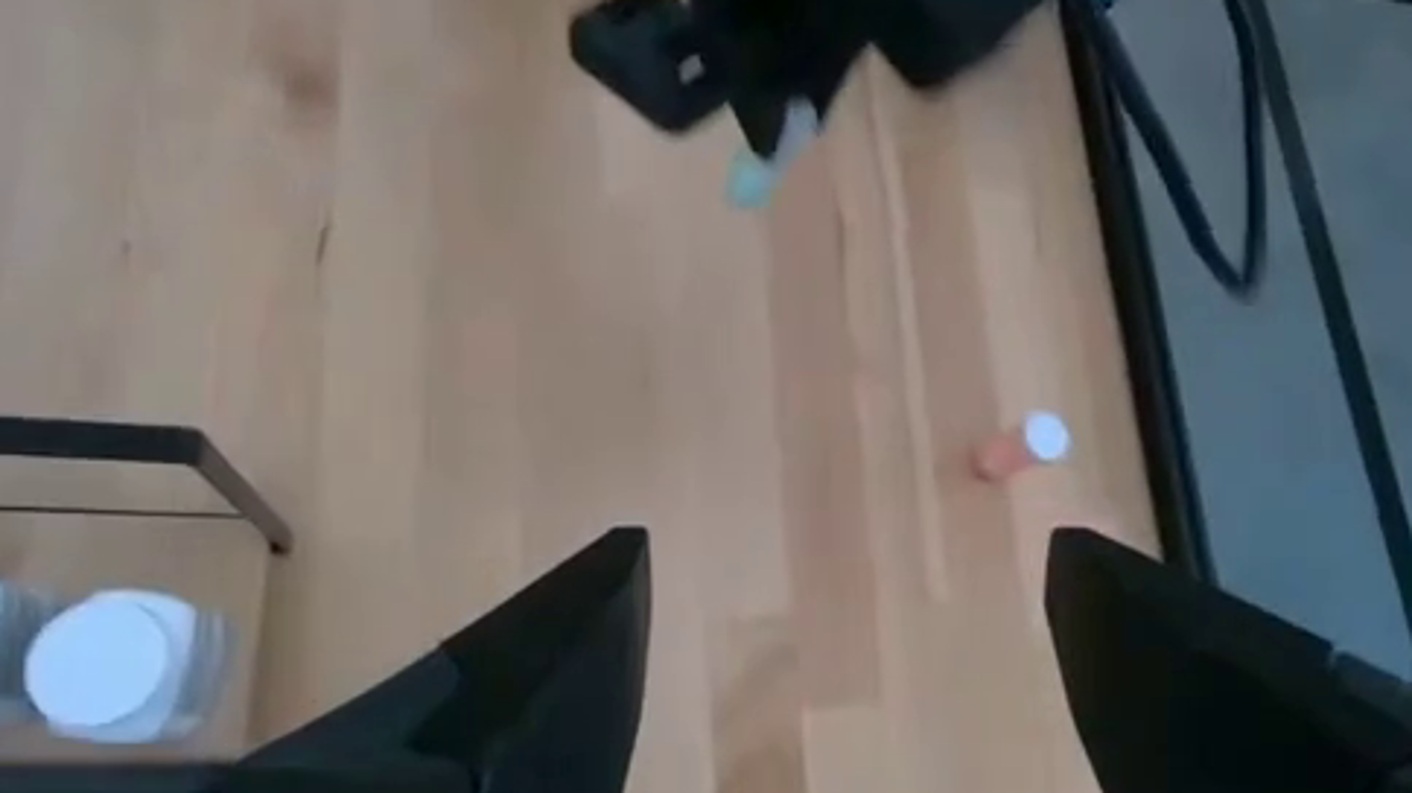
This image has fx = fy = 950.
- the depth at the white-capped bottle @ column 126, row 657? Report lengths in metres. Leave out the unit.
= 0.299
- Please work out how wide the white-capped bottle @ column 126, row 657 is. Report lengths in metres. Leave out the unit.
= 0.049
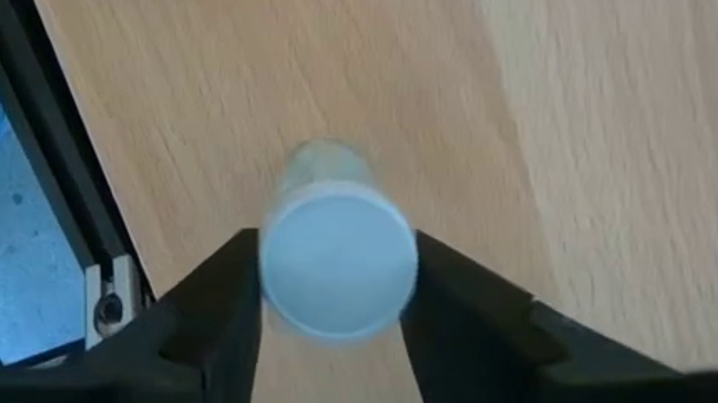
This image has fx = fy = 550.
- the depth at the white cap @ column 337, row 233? Report lengths in metres. Leave out the unit.
= 0.087
- Please work out how wide the white cap @ column 337, row 233 is. Report lengths in metres. Leave out the unit.
= 0.025
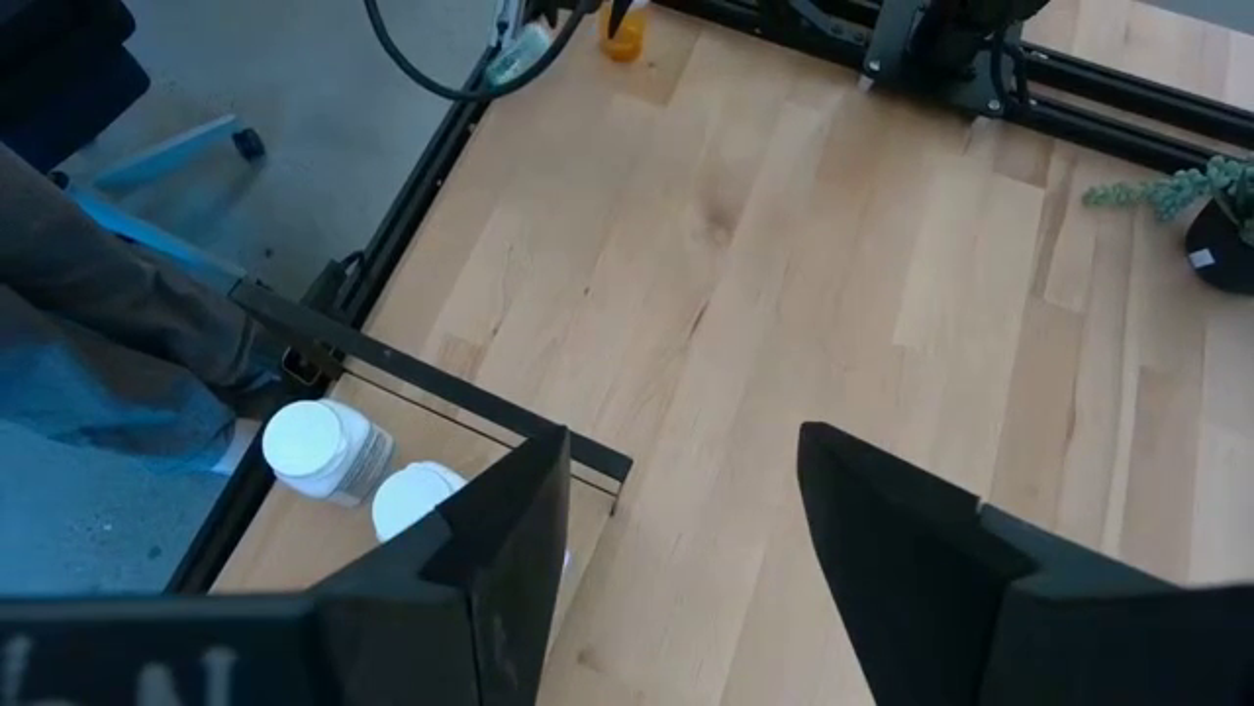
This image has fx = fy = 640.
- the depth at the small green plant @ column 1225, row 183? Report lengths in metres. Leave out the unit.
= 0.483
